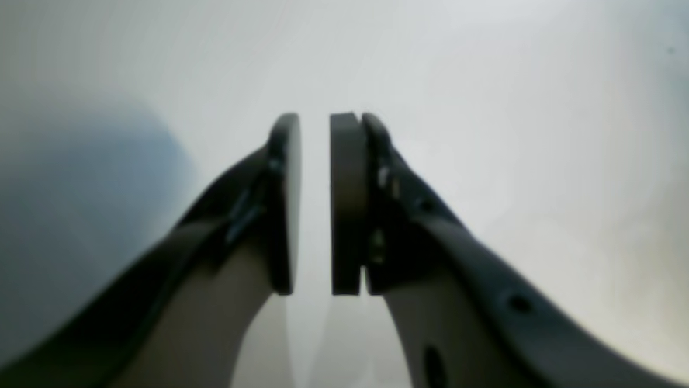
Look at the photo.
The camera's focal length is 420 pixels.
Which is closer: pixel column 508, row 293, pixel column 65, row 250? Tell me briefly.
Answer: pixel column 508, row 293
How far does pixel column 584, row 52 lie from the point of view of this shot? Tell me briefly.
Answer: Around 22.0 cm.
Distance between pixel column 584, row 52 and pixel column 657, row 228 please
Tell me briefly.
Answer: Roughly 9.4 cm.
Looking at this photo, what's the depth of pixel column 657, row 228? Tell me briefly.
Answer: Estimated at 20.3 cm.
Is pixel column 66, row 29 out past 9.2 cm from the camera? (yes/no)
Answer: Yes
